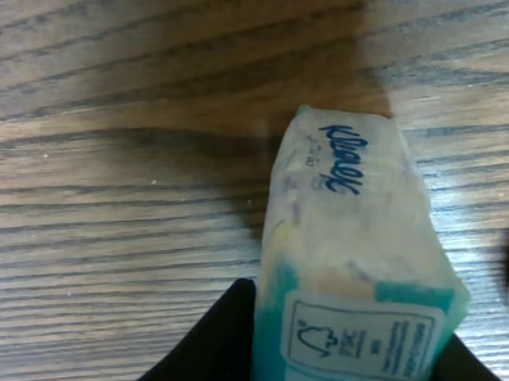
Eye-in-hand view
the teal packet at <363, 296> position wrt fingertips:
0.8 cm to the right, 3.0 cm up, 2.9 cm back
